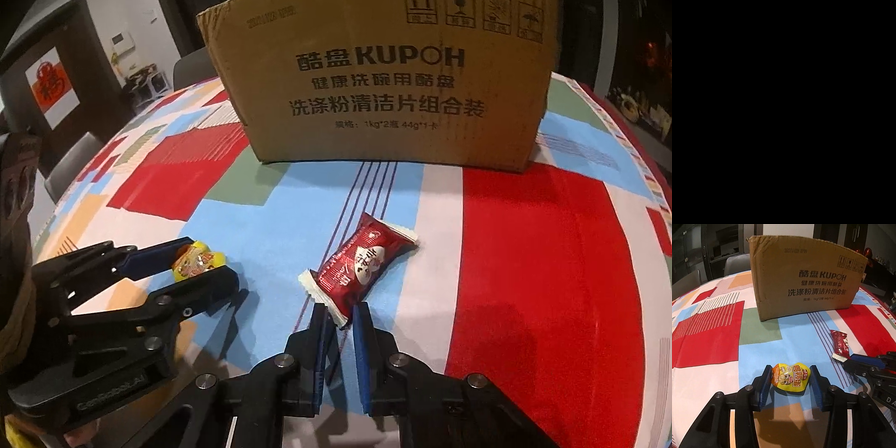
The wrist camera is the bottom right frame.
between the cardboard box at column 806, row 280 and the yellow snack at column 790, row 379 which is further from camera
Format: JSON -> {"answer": "cardboard box"}
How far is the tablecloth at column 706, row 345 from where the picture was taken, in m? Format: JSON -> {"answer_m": 0.161}
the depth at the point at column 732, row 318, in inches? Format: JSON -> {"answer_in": 8.2}
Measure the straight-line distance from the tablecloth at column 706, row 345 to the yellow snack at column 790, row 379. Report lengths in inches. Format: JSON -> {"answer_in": 6.6}
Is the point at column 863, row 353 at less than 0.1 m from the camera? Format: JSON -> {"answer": false}
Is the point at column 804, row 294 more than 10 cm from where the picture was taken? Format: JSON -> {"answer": true}
